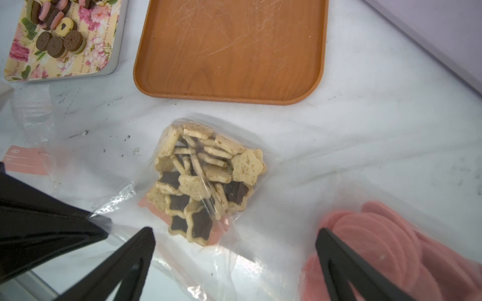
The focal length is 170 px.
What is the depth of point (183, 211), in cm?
14.2
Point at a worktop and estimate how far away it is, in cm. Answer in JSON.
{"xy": [378, 124], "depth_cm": 15.5}
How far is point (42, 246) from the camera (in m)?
0.123
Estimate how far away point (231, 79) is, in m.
0.193
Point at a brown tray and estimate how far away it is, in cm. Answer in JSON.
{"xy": [232, 52], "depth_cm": 19.9}
